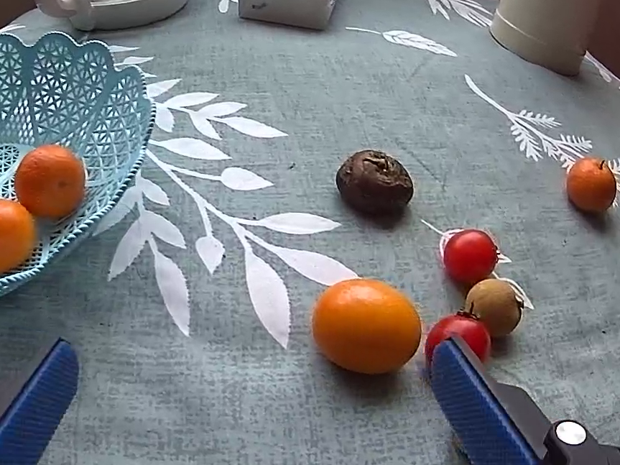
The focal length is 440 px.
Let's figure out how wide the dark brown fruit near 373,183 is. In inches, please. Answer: I'd put it at 1.7 in.
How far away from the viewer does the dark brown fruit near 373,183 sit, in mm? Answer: 227 mm, roughly.
